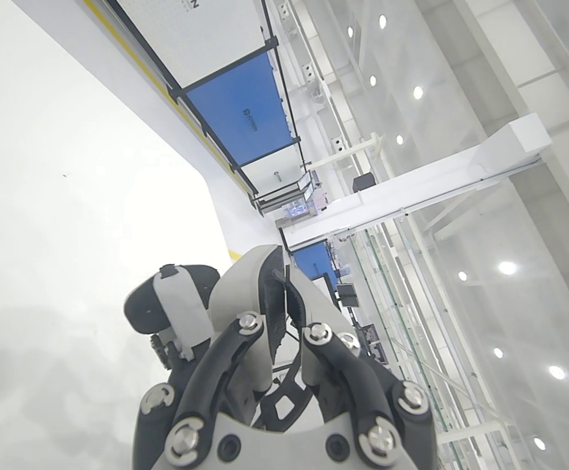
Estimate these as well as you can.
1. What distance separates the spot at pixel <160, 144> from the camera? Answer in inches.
21.5 in
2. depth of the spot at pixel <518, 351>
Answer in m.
3.458 m
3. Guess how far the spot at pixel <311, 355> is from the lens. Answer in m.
0.083 m
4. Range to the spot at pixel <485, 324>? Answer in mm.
3973 mm
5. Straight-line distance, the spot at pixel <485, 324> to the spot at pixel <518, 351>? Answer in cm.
56.9 cm
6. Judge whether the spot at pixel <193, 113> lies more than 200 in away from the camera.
no
